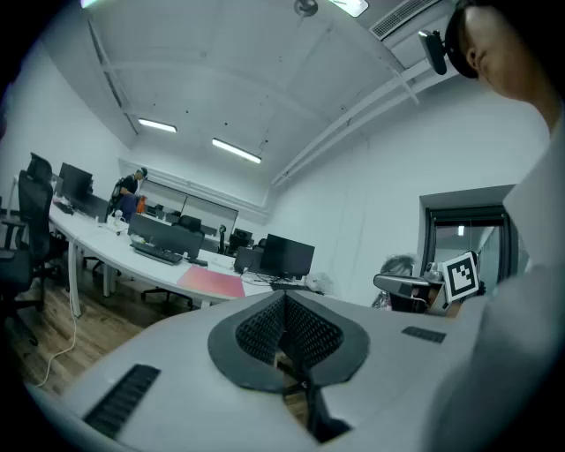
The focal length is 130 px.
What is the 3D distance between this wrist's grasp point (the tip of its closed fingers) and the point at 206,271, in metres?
1.15

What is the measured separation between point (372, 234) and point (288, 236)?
5.992ft

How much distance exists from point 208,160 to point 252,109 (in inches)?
89.57

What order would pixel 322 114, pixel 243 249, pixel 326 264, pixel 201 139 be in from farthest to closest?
pixel 201 139, pixel 322 114, pixel 326 264, pixel 243 249

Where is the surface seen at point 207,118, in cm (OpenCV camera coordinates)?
(-184.5, -260.3, 244.2)

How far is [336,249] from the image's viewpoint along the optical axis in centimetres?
154.6

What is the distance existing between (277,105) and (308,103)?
595mm

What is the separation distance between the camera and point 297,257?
145.7cm

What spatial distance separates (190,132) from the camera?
2.90m

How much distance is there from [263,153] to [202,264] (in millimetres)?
3334

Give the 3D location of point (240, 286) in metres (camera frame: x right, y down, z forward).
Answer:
(-0.332, 0.472, 0.957)

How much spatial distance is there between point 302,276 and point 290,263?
339mm

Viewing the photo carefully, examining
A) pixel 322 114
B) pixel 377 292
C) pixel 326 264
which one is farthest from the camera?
pixel 322 114

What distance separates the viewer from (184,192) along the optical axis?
3.74m

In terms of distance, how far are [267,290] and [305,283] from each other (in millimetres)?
525

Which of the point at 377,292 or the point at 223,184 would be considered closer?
the point at 377,292

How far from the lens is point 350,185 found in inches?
64.44

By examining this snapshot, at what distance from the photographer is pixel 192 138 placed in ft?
10.21

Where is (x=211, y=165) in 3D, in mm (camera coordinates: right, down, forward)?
(-2235, -1887, 3646)

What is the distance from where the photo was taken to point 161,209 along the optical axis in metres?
3.44

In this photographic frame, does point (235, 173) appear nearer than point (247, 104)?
No

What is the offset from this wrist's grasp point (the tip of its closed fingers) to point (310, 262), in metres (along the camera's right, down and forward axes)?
(0.313, 0.383, 1.422)

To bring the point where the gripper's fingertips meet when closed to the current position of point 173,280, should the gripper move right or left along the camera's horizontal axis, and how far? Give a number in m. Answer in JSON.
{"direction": "left", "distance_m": 0.674}

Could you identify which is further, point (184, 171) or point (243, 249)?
point (184, 171)

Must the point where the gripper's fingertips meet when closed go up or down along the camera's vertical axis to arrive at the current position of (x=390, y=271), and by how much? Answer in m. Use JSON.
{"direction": "down", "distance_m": 0.152}

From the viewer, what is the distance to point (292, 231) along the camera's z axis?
8.926 ft

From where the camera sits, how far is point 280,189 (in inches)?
175.24
